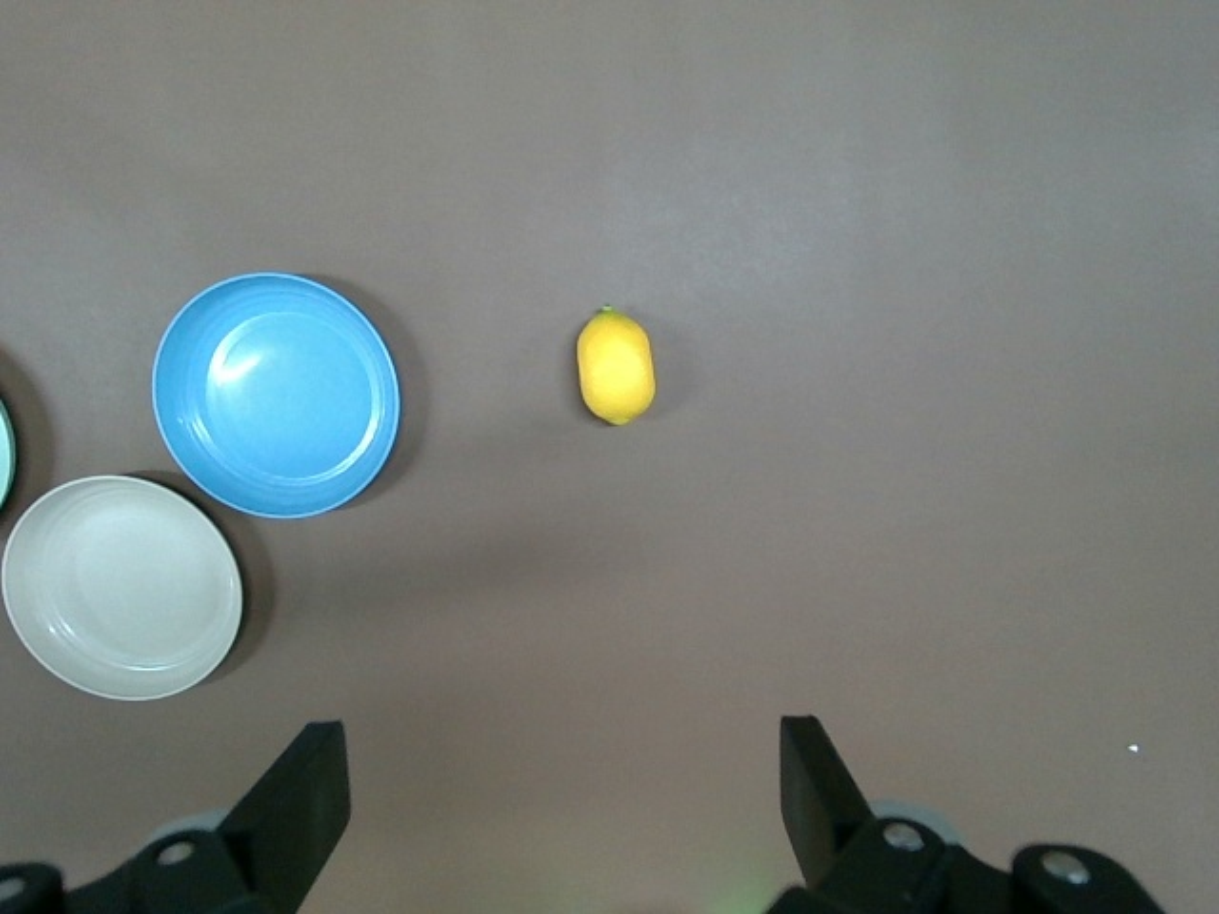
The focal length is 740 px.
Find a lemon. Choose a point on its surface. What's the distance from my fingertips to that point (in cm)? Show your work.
Where the fingertips would meet: at (565, 728), depth ~ 16.4 cm
Lemon: at (618, 366), depth ~ 55.6 cm
Ahead = object depth - fingertip depth = 55.6 - 16.4 = 39.2 cm
Right of the fingertips ~ 1.4 cm
Down from the fingertips ~ -13.0 cm
Straight-line distance = sqrt(ahead**2 + right**2 + down**2) = sqrt(39.2**2 + 1.4**2 + (-13.0)**2) = 41.3 cm
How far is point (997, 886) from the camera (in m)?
0.10
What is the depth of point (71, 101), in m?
0.57
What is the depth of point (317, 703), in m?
0.67
